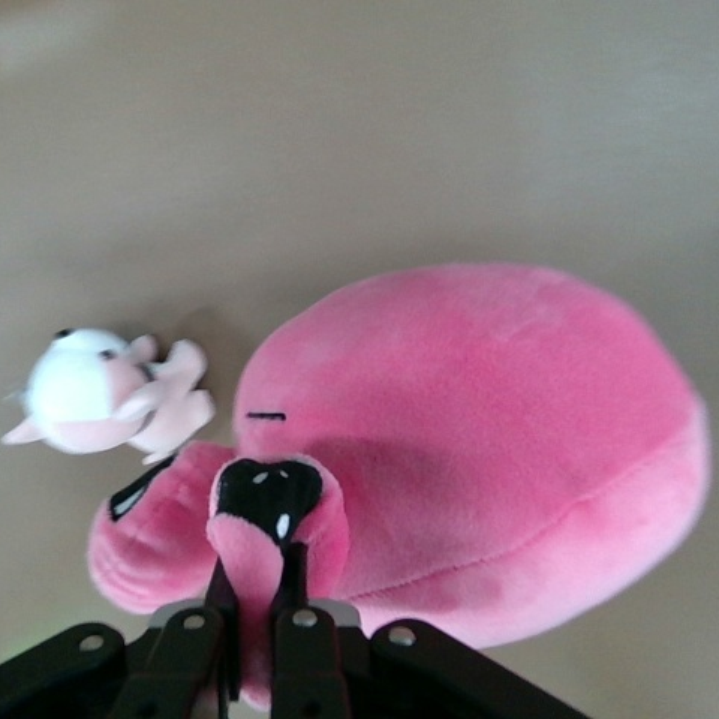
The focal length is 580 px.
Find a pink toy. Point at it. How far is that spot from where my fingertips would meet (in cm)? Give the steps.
Where the fingertips would meet: at (263, 573), depth ≈ 16.4 cm
Pink toy: at (475, 438), depth ≈ 19.0 cm
Forward = object depth - fingertip depth = 19.0 - 16.4 = 2.6 cm
Right of the fingertips ≈ 6.8 cm
Down from the fingertips ≈ -3.5 cm
Total distance = √(forward² + right² + down²) = √(2.6² + 6.8² + (-3.5)²) = 8.1 cm
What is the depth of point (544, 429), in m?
0.19
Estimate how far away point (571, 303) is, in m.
0.21
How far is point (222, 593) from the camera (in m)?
0.13
